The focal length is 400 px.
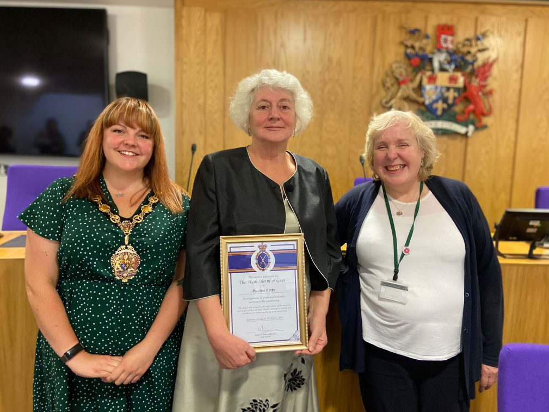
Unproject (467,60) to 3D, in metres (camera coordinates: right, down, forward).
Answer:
(1.87, -1.41, 3.89)

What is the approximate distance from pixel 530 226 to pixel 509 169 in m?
2.35

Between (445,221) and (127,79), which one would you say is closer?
(445,221)

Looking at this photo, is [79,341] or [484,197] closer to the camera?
[79,341]

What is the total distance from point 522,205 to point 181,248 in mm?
3975

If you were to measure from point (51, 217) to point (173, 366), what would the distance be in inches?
25.0

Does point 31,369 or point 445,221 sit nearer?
point 445,221

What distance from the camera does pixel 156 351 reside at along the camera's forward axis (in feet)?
4.28

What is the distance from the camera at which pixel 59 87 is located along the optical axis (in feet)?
13.4

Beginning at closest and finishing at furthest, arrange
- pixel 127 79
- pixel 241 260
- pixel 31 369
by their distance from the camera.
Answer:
1. pixel 241 260
2. pixel 31 369
3. pixel 127 79

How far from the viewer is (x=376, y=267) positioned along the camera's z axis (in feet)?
4.53

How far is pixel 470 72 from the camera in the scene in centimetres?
393

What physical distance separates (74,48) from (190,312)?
3697mm

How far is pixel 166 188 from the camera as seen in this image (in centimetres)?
139

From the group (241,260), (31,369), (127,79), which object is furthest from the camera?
(127,79)

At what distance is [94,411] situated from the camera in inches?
50.8

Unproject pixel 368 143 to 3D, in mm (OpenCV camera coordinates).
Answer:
(345, -229, 1478)

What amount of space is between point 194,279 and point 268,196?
0.35 m

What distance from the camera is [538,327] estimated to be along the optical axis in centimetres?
184

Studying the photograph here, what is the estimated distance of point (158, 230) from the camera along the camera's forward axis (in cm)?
129

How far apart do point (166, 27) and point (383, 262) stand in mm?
3739

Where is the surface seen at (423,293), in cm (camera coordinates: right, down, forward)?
(49, 29, 132)

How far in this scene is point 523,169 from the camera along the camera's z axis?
4.08 metres
